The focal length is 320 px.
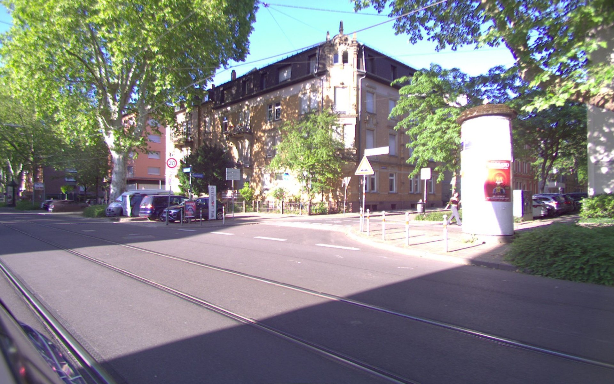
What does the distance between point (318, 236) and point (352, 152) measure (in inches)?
585

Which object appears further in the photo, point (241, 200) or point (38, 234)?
point (241, 200)

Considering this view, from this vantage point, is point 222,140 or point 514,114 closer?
point 514,114

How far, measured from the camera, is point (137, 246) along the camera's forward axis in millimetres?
10203

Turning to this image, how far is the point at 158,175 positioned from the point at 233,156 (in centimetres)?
2817

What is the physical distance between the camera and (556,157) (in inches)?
1152

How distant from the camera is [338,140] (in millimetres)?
26410

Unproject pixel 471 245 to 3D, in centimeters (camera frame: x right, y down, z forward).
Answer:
(494, 156, 929)

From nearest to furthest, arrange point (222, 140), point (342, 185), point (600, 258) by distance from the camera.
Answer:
1. point (600, 258)
2. point (342, 185)
3. point (222, 140)

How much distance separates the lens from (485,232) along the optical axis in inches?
376

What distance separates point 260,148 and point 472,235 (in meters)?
25.7

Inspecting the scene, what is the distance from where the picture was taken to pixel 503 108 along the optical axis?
9443 millimetres

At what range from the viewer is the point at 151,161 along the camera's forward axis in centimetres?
5626

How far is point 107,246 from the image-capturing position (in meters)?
10.2

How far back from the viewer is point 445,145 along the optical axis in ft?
70.2

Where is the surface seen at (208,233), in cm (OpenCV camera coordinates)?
(-421, 184, 1431)

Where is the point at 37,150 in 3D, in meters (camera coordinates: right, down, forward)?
(-40.28, -5.98, 48.56)

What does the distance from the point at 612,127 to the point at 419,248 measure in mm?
14402

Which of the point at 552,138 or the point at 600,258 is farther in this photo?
the point at 552,138

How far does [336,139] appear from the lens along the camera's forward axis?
2649 cm

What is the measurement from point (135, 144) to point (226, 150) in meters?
13.5

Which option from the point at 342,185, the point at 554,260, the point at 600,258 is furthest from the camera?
the point at 342,185

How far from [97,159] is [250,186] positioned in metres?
38.9
